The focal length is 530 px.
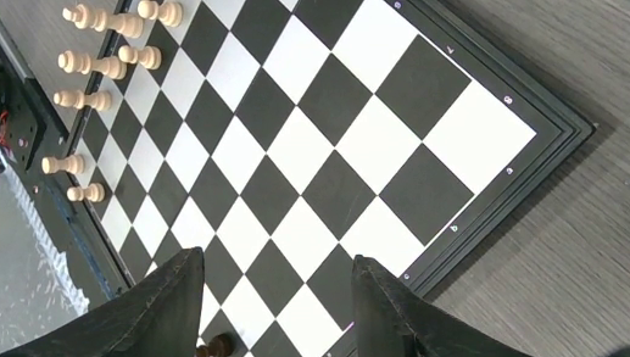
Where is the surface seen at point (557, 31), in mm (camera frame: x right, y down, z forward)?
(102, -62, 232)

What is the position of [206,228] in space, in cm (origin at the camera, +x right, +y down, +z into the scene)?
(-7.4, 3.4, 35.1)

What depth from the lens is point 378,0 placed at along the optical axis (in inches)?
10.30

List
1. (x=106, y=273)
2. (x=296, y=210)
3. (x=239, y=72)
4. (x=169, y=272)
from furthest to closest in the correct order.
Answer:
(x=106, y=273), (x=239, y=72), (x=296, y=210), (x=169, y=272)

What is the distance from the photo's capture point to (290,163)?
0.301 metres

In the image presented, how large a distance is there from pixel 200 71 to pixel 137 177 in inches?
4.22

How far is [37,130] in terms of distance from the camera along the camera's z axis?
536 millimetres

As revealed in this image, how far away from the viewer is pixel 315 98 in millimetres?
288

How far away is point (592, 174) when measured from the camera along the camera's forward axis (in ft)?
0.740

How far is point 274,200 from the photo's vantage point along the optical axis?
1.020 ft

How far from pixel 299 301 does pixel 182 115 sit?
152mm

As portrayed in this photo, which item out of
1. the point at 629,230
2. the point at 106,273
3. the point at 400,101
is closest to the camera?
the point at 629,230

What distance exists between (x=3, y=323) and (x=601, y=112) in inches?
27.78

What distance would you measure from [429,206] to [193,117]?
0.179 metres

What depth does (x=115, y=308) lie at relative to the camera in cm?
9.7

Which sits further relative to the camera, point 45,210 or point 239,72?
point 45,210

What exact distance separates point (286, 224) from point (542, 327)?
142mm

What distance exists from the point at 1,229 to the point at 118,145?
33.4 cm

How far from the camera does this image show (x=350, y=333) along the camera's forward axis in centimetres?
28.2

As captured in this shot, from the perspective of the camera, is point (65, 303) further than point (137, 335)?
Yes

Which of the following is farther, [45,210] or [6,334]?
[6,334]

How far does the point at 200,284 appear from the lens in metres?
0.146

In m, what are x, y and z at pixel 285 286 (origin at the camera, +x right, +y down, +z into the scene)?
(-0.018, 0.064, 0.310)
